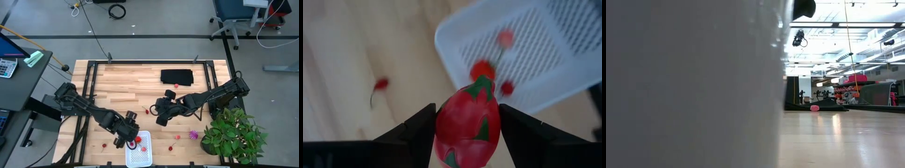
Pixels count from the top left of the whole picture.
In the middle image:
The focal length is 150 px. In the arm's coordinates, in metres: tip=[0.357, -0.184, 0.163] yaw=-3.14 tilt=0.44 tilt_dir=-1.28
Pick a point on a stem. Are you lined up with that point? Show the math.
Stem: at (371, 97)
Where the gripper would land: (467, 112)
Gap right in the picture ≈ -0.199 m
Gap up in the picture ≈ 0.009 m
Picture right, in the arm's axes = (cos(yaw), sin(yaw)) = (cos(-3.14), sin(-3.14)) = (-1.000, -0.002)
Picture up, in the arm's axes = (-sin(yaw), cos(yaw)) = (0.002, -1.000)
Move = gap right * picture right + gap up * picture up = -0.199 * (-1.000, -0.002) + 0.009 * (0.002, -1.000) = (0.199, -0.009) m
New position = tip + move = (0.357, -0.184) + (0.199, -0.009) = (0.556, -0.193) m
Length of the move = sqrt(0.199^2 + (-0.009)^2) = 0.199 m
Lined up (within 0.02 m)? 0.199 >= 0.02, so no
